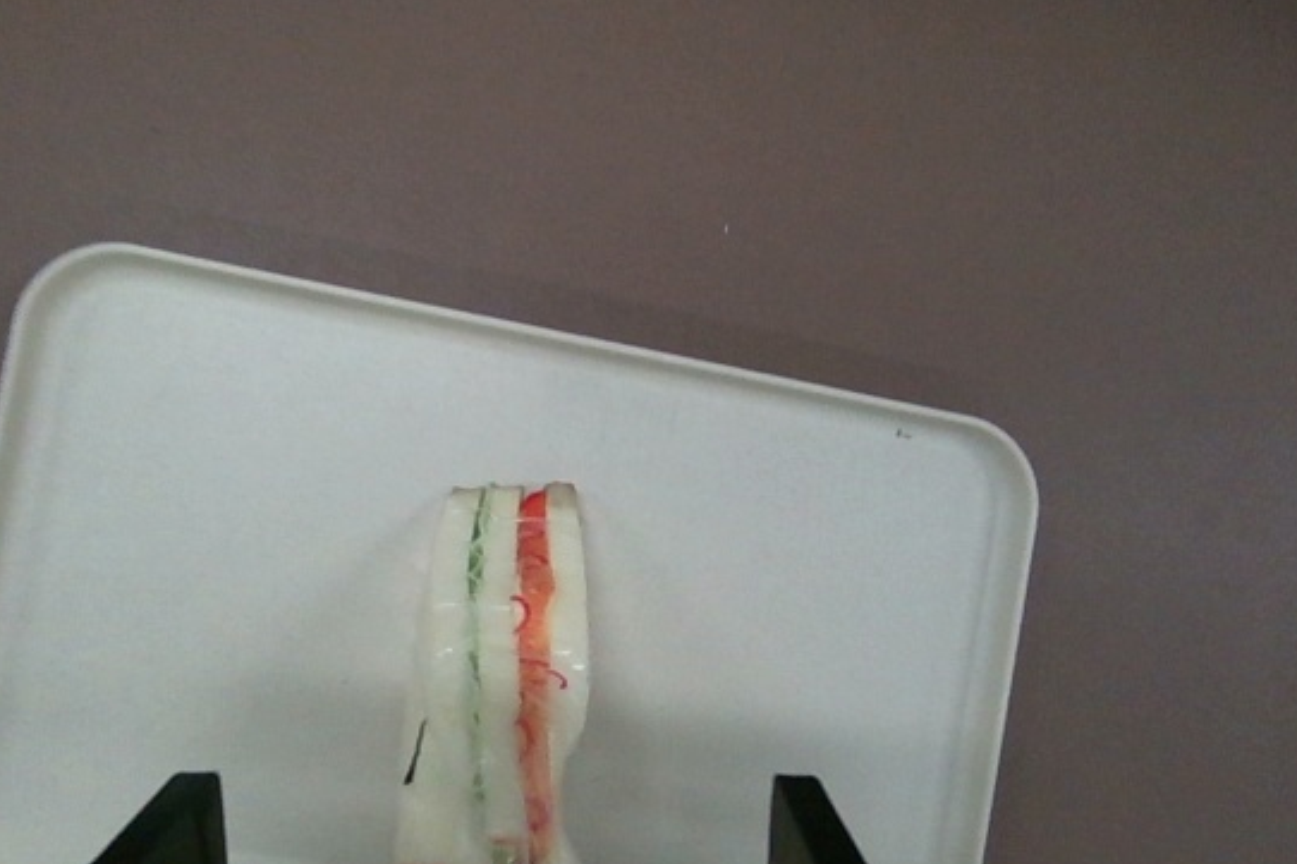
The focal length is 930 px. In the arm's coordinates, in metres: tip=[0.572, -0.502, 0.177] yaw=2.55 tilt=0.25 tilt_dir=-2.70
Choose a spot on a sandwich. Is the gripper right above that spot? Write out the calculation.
Sandwich: pixel (498, 704)
Spot straight below the gripper: (484, 689)
Offset right in the picture ~ 0.004 m
Offset up in the picture ~ -0.003 m
Picture right, in the arm's axes = (cos(yaw), sin(yaw)) = (cos(2.55), sin(2.55)) = (-0.830, 0.558)
Picture up, in the arm's axes = (-sin(yaw), cos(yaw)) = (-0.558, -0.830)
Move = offset right * picture right + offset up * picture up = 0.004 * (-0.830, 0.558) + (-0.003) * (-0.558, -0.830) = (-0.002, 0.005) m
Goal = tip + move = (0.572, -0.502) + (-0.002, 0.005) = (0.570, -0.497) m
Length of the move = sqrt((-0.002)**2 + 0.005**2) = 0.005 m
Lined up (within 0.02 m)? 0.005 < 0.02, so yes
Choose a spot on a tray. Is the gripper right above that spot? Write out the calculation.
Tray: pixel (163, 527)
Spot straight below the gripper: (484, 689)
Offset right in the picture ~ -0.109 m
Offset up in the picture ~ 0.049 m
Picture right, in the arm's axes = (cos(yaw), sin(yaw)) = (cos(2.55), sin(2.55)) = (-0.830, 0.558)
Picture up, in the arm's axes = (-sin(yaw), cos(yaw)) = (-0.558, -0.830)
Move = offset right * picture right + offset up * picture up = -0.109 * (-0.830, 0.558) + 0.049 * (-0.558, -0.830) = (0.063, -0.101) m
Goal = tip + move = (0.572, -0.502) + (0.063, -0.101) = (0.635, -0.603) m
Length of the move = sqrt(0.063**2 + (-0.101)**2) = 0.119 m
Lined up (within 0.02 m)? 0.119 >= 0.02, so no
